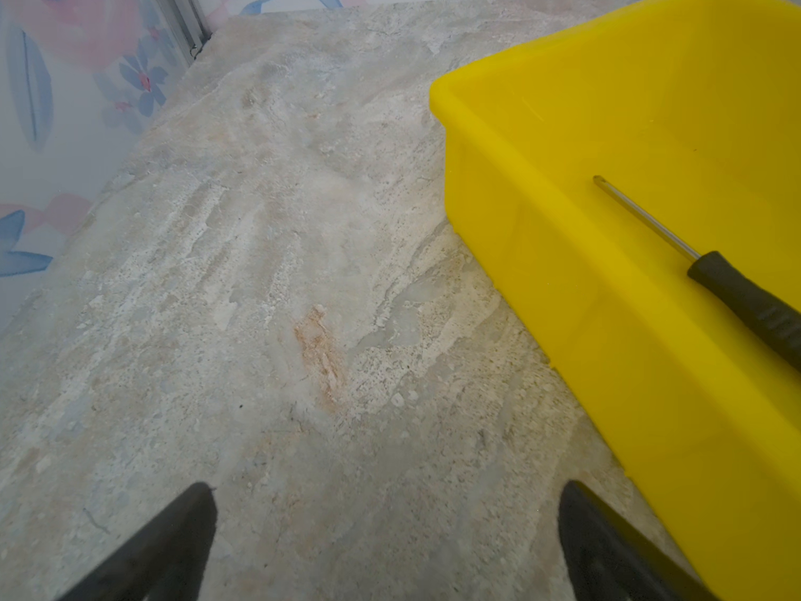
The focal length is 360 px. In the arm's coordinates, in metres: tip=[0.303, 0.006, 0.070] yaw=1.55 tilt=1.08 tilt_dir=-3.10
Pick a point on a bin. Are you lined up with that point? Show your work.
Bin: pixel (573, 301)
Where the gripper would land, going straight down: (402, 523)
Error right in the picture ≈ 0.069 m
Error up in the picture ≈ 0.060 m
Picture right, in the arm's axes = (cos(yaw), sin(yaw)) = (cos(1.55), sin(1.55)) = (0.021, 1.000)
Picture up, in the arm's axes = (-sin(yaw), cos(yaw)) = (-1.000, 0.021)
Move = error right × picture right + error up × picture up = 0.069 × (0.021, 1.000) + 0.060 × (-1.000, 0.021) = (-0.059, 0.070) m
New position = tip + move = (0.303, 0.006) + (-0.059, 0.070) = (0.244, 0.076) m
Distance to move = √((-0.059)² + 0.070²) = 0.092 m
Lined up (within 0.02 m)? 0.092 ≥ 0.02, so no
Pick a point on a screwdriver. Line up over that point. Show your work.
Screwdriver: pixel (776, 324)
Where the gripper would land, going straight down: (402, 523)
Error right in the picture ≈ 0.166 m
Error up in the picture ≈ 0.064 m
Picture right, in the arm's axes = (cos(yaw), sin(yaw)) = (cos(1.55), sin(1.55)) = (0.021, 1.000)
Picture up, in the arm's axes = (-sin(yaw), cos(yaw)) = (-1.000, 0.021)
Move = error right × picture right + error up × picture up = 0.166 × (0.021, 1.000) + 0.064 × (-1.000, 0.021) = (-0.061, 0.167) m
New position = tip + move = (0.303, 0.006) + (-0.061, 0.167) = (0.242, 0.173) m
Distance to move = √((-0.061)² + 0.167²) = 0.178 m
Lined up already (within 0.02 m)? 0.178 ≥ 0.02, so no
